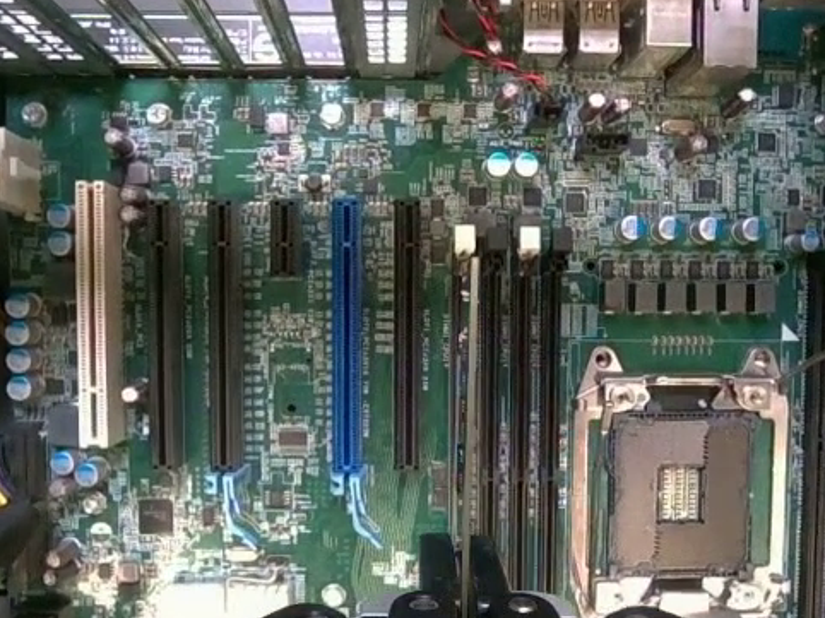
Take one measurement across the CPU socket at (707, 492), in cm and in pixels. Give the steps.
Actual span ≈ 7.7 cm
Edges: (570, 491), (786, 494)
Span in pixels = sqrt((786 - 570)^2 + (494 - 491)^2) = 216 px
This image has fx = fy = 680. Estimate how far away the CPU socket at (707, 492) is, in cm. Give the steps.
Distance from the camera = focal length * actual span / span in pixels = 680 * 7.7 / 216 = 24.2 cm
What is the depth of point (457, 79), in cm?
22.9
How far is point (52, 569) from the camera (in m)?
0.22
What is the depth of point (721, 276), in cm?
23.2
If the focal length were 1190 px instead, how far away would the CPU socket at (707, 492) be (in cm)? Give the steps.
Distance from the camera = focal length * actual span / span in pixels = 1190 * 7.7 / 216 = 42.4 cm
